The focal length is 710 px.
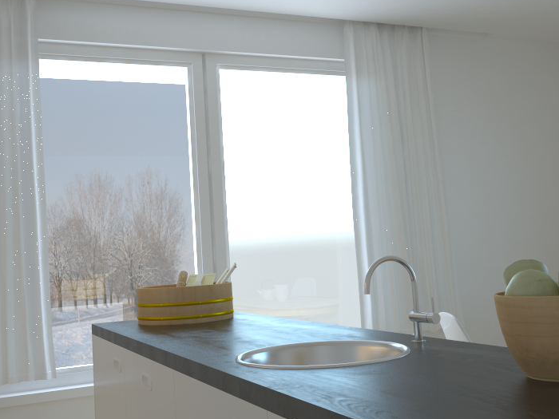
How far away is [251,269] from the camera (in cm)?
442

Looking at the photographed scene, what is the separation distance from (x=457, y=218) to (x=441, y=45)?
1.26 metres

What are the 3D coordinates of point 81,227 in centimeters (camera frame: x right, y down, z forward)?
(-113, 10, 401)

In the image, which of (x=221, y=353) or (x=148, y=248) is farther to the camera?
(x=148, y=248)

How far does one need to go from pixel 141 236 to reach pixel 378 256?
4.99ft

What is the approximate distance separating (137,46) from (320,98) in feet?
4.17

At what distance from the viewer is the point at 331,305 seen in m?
4.63

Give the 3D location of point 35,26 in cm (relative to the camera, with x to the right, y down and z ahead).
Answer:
(-135, -101, 389)

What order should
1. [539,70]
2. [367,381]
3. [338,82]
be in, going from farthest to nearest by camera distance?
[539,70], [338,82], [367,381]

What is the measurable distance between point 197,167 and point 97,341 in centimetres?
170

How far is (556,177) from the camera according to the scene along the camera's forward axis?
542 cm

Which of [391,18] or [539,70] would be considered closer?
[391,18]

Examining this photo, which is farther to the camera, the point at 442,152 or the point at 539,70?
the point at 539,70

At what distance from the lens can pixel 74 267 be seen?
398 cm

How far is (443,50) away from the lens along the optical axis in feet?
16.7

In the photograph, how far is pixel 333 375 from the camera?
1348mm

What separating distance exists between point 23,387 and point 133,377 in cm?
185

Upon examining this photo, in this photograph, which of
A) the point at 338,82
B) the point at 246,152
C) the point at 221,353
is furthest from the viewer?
the point at 338,82

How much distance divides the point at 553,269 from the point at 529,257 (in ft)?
0.81

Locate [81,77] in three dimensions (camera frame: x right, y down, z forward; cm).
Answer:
(-115, -77, 408)

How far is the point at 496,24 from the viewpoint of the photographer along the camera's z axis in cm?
494

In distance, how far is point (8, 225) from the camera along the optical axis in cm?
367

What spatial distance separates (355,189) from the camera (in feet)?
15.2
